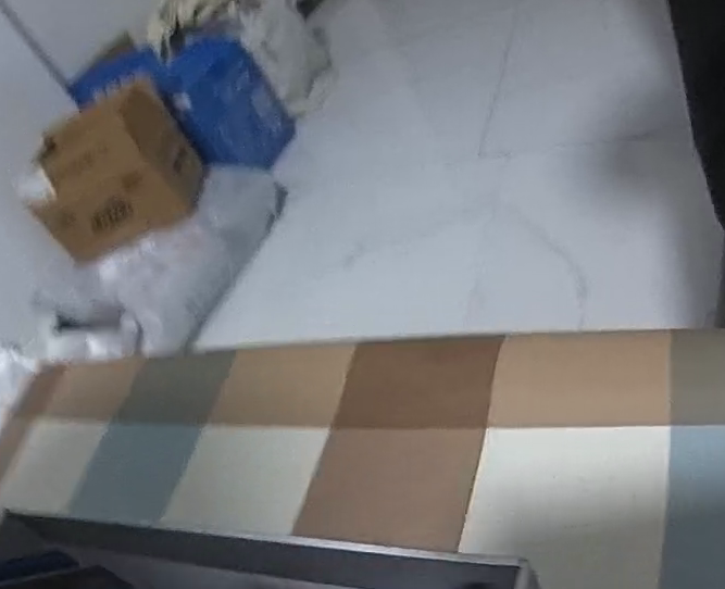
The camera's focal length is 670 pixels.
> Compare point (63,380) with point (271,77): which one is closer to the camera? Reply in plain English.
That would be point (63,380).
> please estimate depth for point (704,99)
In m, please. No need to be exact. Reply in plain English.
It's roughly 0.34 meters from the lens.
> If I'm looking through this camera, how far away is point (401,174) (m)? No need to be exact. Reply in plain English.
Looks like 1.19 meters.
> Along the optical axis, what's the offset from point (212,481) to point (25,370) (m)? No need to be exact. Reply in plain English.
0.75 meters farther.
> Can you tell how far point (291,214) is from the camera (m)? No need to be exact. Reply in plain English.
It's about 1.24 meters away.
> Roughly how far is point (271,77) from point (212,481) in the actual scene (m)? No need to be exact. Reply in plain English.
It comes to 1.31 meters.
